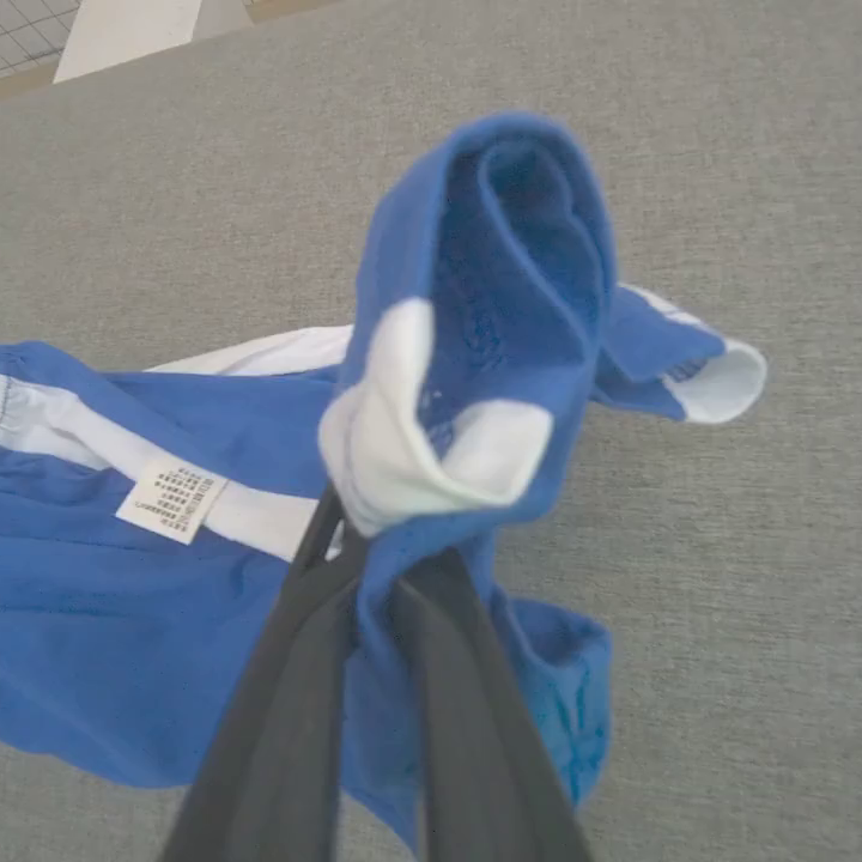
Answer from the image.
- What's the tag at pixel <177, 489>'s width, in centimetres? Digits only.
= 2.5
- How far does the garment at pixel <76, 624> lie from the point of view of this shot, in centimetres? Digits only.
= 18.1
